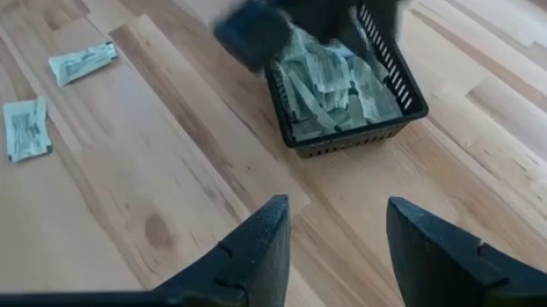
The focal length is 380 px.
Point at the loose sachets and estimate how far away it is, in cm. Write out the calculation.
Location: (26, 126)
Opposite edges: (6, 132), (46, 127)
Size in pixels = √((46 − 6)² + (132 − 127)²) = 40 px
Real size ≈ 3.5 cm
Distance = focal length × real size / size in pixels = 380 × 3.5 / 40 = 33.2 cm
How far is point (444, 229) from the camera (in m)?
0.08
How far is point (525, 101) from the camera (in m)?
0.35
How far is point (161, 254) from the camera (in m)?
0.29
